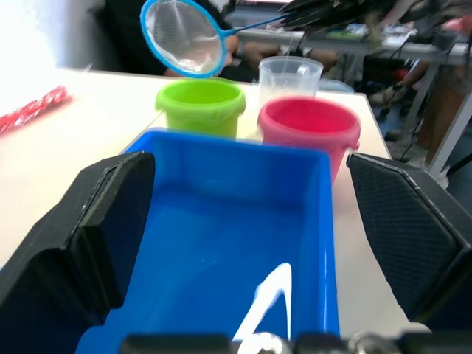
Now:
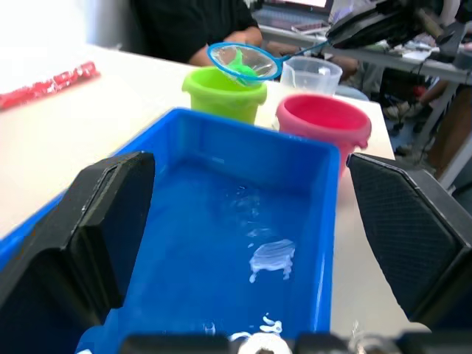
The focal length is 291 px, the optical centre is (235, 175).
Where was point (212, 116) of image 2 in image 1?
[189, 136]
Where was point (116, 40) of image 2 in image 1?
[88, 60]
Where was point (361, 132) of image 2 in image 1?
[351, 132]
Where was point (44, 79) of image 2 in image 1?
[11, 111]
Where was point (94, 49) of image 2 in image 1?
[64, 72]
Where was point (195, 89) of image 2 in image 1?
[169, 106]
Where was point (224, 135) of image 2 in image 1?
[205, 154]
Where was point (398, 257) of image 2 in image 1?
on the gripper
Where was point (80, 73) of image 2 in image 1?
[49, 100]
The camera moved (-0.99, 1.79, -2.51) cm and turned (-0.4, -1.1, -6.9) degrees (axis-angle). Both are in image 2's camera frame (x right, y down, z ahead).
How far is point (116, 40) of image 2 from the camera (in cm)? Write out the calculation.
Match in image 1: (88, 60)
Lens distortion: small
With the camera's turn undone = (88, 60) rotated by (0.4, 1.1, 6.9) degrees = (109, 42)
Shift in x = 109 - 116 = -7 px, too small to triangulate
Depth ~ 91.7 cm
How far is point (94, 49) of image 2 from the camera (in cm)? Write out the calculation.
Match in image 1: (64, 72)
Lens distortion: small
With the camera's turn undone = (64, 72) rotated by (0.4, 1.1, 6.9) degrees = (85, 51)
Shift in x = 85 - 94 = -9 px, too small to triangulate
Depth ~ 77.1 cm
